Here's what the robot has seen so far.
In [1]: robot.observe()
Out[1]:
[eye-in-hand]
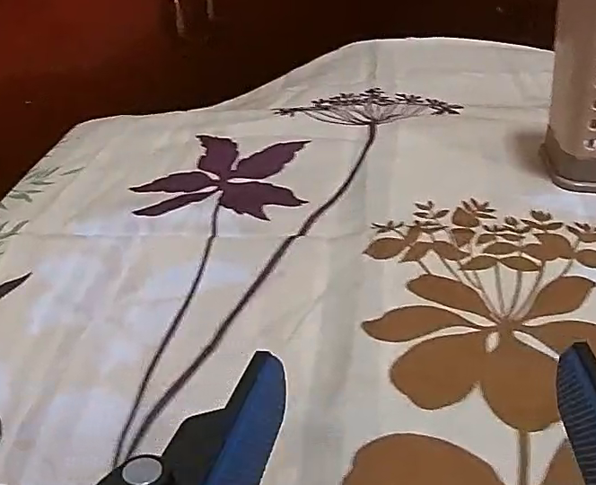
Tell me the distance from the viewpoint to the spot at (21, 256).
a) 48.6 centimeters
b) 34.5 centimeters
b)
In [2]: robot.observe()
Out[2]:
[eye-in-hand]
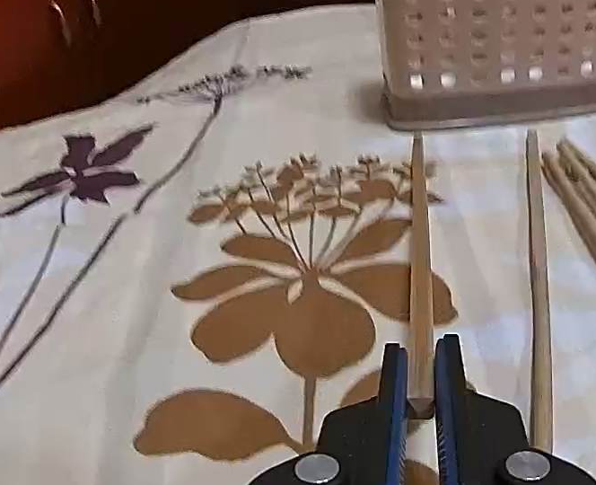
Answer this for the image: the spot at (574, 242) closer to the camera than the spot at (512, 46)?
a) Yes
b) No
a)
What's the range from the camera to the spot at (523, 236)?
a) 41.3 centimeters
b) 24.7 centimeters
b)
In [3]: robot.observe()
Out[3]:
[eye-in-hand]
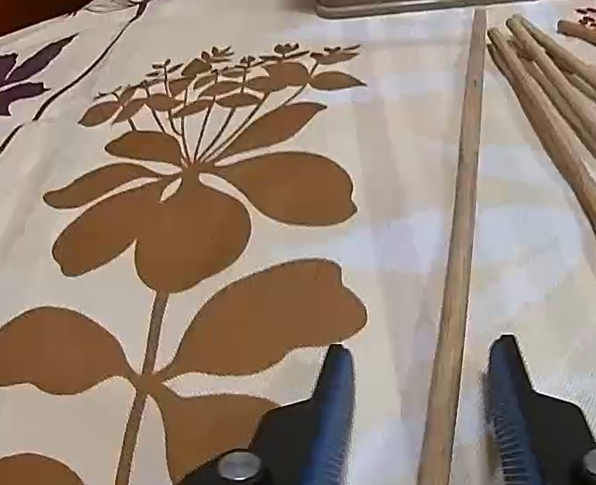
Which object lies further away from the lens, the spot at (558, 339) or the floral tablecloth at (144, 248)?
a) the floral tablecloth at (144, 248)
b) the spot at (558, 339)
a)
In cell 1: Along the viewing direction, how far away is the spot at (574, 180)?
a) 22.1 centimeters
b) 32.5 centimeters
b)
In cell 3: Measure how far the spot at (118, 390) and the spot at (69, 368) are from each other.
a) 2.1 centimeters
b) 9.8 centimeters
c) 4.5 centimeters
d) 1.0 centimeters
a)
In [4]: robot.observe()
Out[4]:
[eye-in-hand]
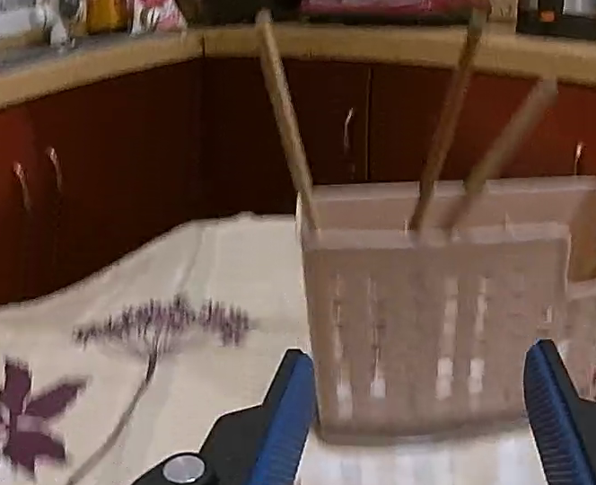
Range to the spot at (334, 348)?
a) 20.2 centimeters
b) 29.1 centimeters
b)
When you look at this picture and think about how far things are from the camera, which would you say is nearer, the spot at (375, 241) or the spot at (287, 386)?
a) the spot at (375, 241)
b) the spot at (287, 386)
b)
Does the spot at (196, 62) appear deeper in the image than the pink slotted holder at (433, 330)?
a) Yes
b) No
a)
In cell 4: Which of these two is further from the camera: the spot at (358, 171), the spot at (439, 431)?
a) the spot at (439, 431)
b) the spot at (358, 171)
b)
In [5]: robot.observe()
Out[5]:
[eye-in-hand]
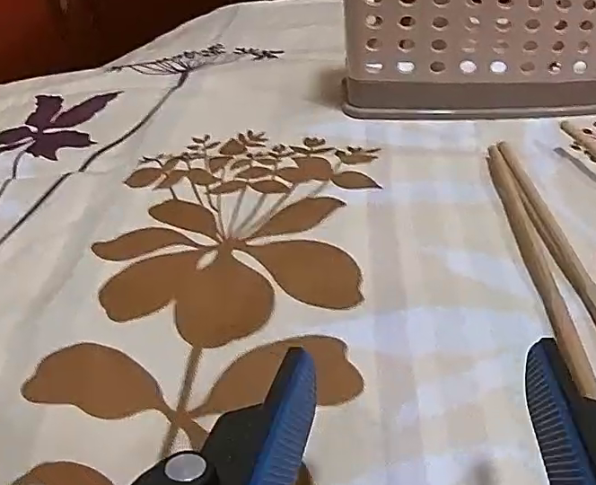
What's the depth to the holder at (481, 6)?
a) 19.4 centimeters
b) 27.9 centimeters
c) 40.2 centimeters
b)
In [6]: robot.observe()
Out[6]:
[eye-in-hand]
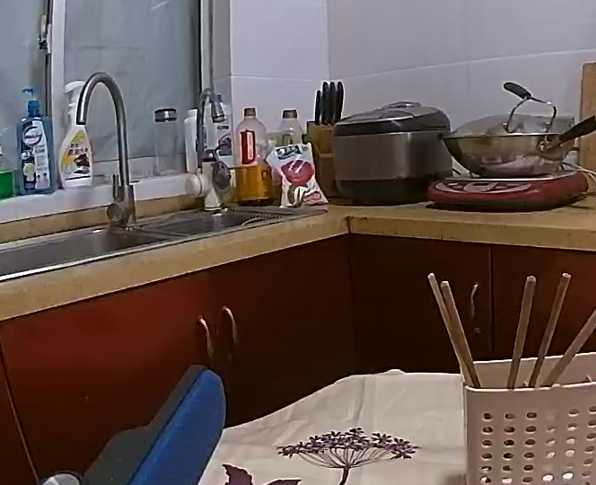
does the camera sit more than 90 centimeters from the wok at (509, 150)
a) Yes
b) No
a)
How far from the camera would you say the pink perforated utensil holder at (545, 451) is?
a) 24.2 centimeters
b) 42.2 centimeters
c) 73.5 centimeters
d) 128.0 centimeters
b)
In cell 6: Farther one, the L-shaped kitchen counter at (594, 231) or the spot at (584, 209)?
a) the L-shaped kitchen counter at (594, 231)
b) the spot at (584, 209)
b)
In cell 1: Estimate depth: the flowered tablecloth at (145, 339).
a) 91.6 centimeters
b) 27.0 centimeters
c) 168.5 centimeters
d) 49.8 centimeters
b)
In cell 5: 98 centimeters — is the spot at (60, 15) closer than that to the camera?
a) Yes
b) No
a)
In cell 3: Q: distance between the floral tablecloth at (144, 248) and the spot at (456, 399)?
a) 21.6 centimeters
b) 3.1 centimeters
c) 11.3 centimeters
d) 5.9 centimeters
c)
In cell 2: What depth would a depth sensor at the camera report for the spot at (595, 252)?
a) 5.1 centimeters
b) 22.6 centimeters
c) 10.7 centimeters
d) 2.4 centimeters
b)
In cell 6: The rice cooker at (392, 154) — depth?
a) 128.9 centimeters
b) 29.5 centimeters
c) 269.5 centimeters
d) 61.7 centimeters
a)
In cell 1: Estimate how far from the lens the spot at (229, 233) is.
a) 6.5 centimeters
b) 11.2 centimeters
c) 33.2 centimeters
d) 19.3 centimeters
c)
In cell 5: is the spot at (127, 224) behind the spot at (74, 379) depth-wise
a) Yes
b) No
a)
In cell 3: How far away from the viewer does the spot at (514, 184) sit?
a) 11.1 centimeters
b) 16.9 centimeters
b)
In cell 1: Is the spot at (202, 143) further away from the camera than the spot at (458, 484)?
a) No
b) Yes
b)
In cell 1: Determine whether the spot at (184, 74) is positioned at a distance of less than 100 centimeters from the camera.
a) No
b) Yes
b)
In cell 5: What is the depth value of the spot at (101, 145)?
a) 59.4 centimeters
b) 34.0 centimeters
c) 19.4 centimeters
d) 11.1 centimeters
b)
